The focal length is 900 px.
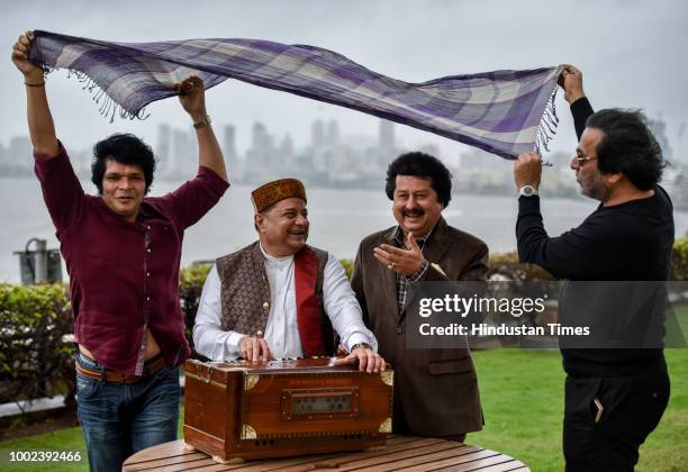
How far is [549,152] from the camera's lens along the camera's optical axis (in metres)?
3.54

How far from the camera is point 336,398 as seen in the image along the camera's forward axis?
10.5 feet

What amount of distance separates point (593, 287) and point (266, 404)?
124 cm

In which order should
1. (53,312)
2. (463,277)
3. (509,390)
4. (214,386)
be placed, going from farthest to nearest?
1. (509,390)
2. (53,312)
3. (463,277)
4. (214,386)

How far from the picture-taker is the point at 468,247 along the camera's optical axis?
374 centimetres

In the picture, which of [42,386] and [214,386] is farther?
[42,386]

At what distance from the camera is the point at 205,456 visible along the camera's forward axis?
10.6ft

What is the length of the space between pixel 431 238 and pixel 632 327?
3.05 feet

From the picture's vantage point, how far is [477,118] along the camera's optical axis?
12.1 ft

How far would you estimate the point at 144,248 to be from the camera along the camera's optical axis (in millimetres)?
3582

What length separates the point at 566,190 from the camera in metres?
9.97

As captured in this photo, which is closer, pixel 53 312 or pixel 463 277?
pixel 463 277

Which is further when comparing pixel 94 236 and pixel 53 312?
pixel 53 312

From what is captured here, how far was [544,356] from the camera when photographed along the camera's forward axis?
9.85 metres

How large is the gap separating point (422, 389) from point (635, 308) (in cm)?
91

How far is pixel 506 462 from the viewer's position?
130 inches

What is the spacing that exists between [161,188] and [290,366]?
25.3 meters

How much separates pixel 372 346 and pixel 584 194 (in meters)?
0.98

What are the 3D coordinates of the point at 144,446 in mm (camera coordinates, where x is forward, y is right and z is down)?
(3549, -790, 835)

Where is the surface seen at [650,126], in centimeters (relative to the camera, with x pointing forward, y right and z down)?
(331, 113, -41)

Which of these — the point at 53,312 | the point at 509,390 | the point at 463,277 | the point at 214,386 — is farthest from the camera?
the point at 509,390

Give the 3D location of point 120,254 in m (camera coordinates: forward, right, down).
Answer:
(3.52, -0.88, 0.07)

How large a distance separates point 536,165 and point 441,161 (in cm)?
55
